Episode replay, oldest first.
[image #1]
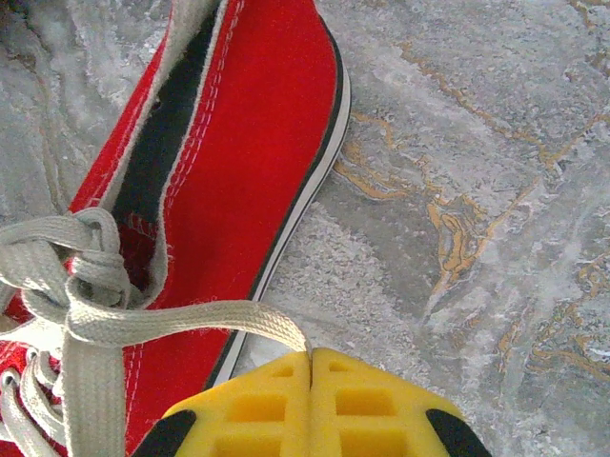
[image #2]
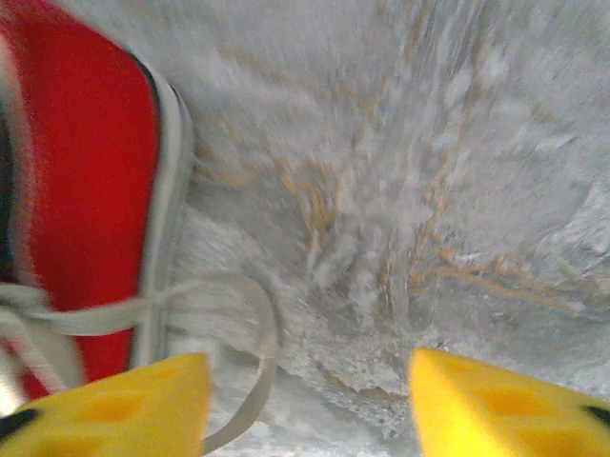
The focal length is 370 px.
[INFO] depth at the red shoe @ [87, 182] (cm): 13.0
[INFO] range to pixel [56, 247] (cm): 12.5
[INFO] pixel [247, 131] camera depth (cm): 16.3
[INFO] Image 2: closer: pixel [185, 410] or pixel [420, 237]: pixel [185, 410]
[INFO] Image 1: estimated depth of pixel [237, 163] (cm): 11.2
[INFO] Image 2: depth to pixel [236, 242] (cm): 16.3
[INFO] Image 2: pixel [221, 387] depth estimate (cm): 16.3
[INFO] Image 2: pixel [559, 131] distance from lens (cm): 15.1
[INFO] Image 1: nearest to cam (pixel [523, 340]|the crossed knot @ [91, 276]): crossed knot @ [91, 276]
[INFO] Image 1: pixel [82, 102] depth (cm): 16.7
